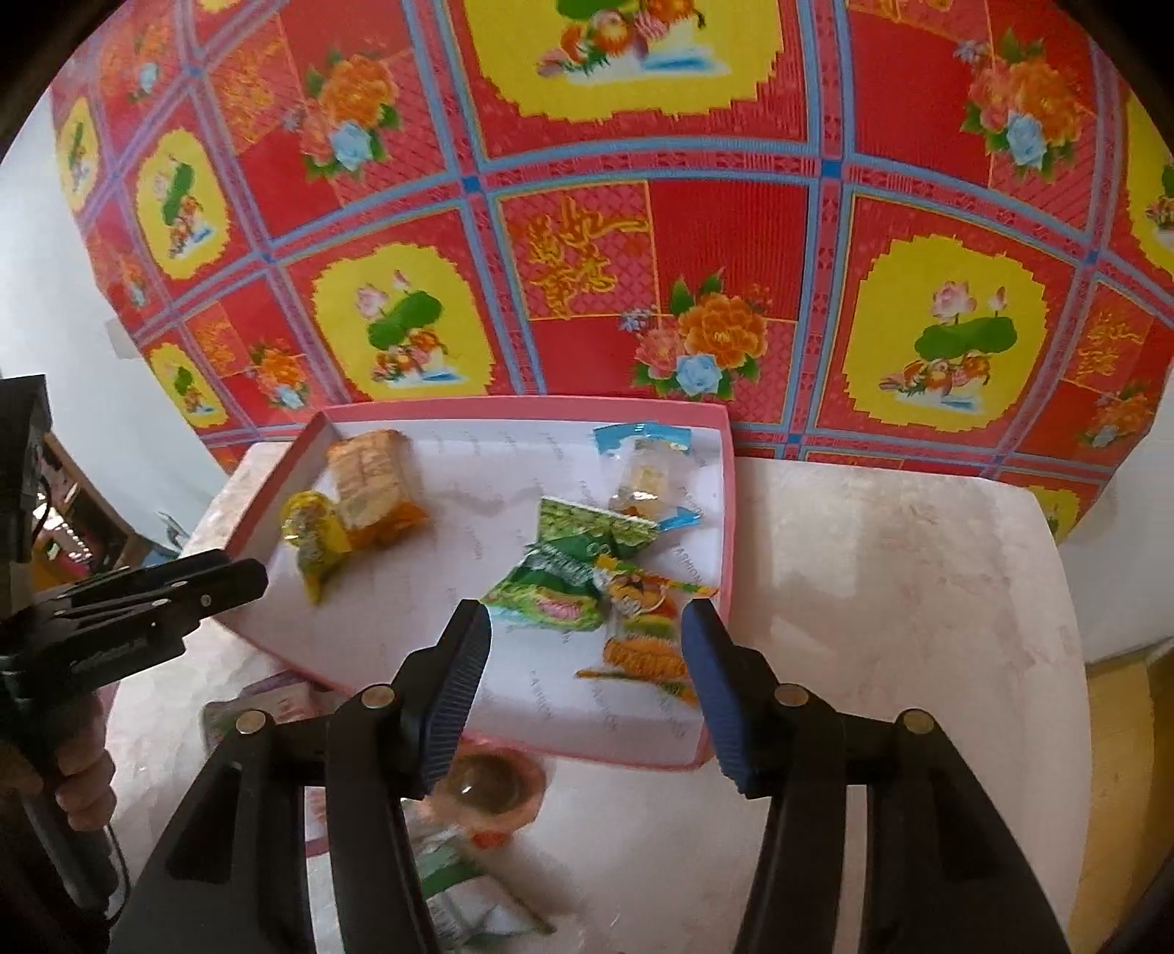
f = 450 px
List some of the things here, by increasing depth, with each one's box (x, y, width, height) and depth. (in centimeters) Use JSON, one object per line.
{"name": "green snack packet", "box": [483, 498, 176, 133], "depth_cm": 17.6}
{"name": "clear blue snack packet", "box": [594, 422, 107, 109], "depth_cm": 21.4}
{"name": "orange snack packet", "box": [327, 430, 102, 119], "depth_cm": 22.7}
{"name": "yellow snack packet", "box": [280, 491, 72, 114], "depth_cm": 22.8}

